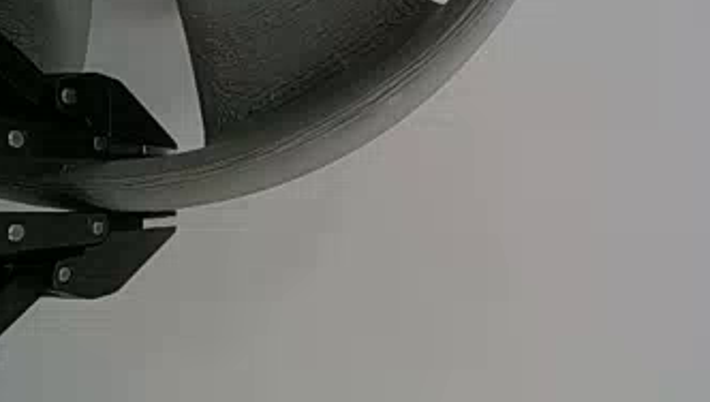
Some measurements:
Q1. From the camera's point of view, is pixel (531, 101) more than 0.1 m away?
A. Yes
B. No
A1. A. Yes

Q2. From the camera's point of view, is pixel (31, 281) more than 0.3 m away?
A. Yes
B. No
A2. B. No

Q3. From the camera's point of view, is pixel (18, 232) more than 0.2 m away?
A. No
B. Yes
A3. A. No

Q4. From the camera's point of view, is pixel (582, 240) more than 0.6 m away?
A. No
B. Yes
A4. A. No

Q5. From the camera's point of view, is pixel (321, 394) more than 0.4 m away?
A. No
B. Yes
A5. A. No

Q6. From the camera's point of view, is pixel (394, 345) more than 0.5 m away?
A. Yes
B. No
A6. B. No

